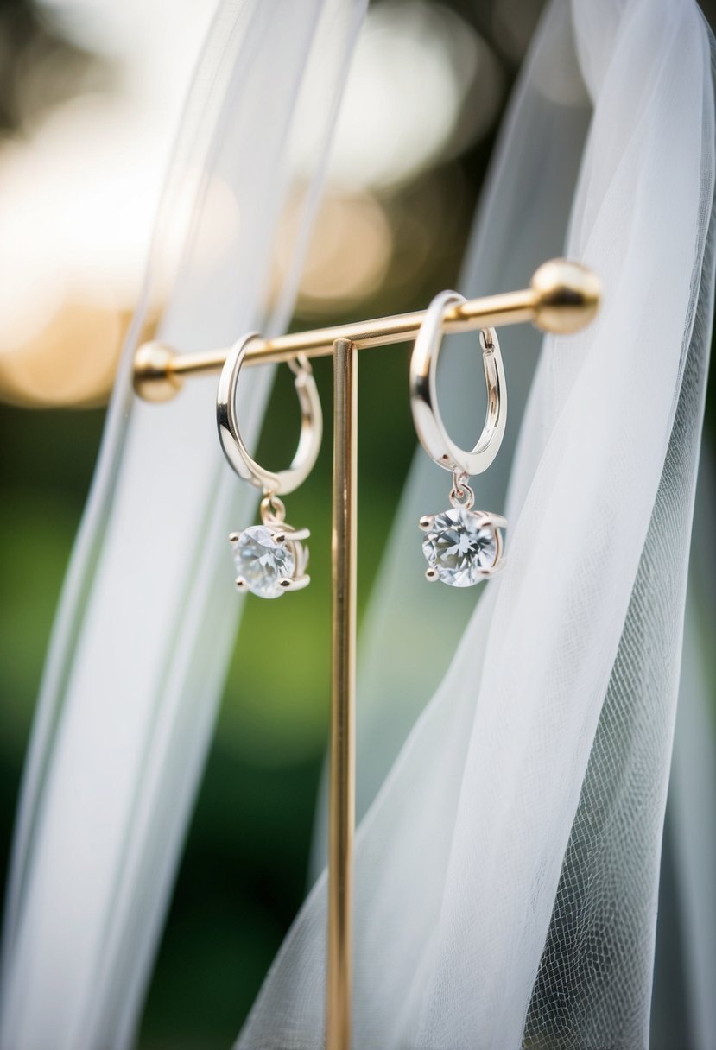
Prompt: So how far away from us is the gold ball finial at x=565, y=296 in this picture?
A) 8.2 centimetres
B) 29.5 centimetres
C) 19.3 centimetres
D) 12.6 centimetres
Response: A) 8.2 centimetres

Prompt: Find the real distance, not the image one, between point x=481, y=883 and the silver hoop earring at x=459, y=525.
A) 7.9 centimetres
B) 17.2 centimetres
C) 3.7 centimetres
Response: C) 3.7 centimetres

Prompt: What's the range from the camera to the gold metal rod at x=535, y=304?
A) 2.6 centimetres
B) 8.3 centimetres
C) 4.7 centimetres
D) 1.5 centimetres
Response: B) 8.3 centimetres

Prompt: In this picture, how far from the camera is the silver hoop earring at x=459, y=525?
A) 63.2 centimetres
B) 16.8 centimetres
C) 8.7 centimetres
D) 32.6 centimetres
Response: C) 8.7 centimetres

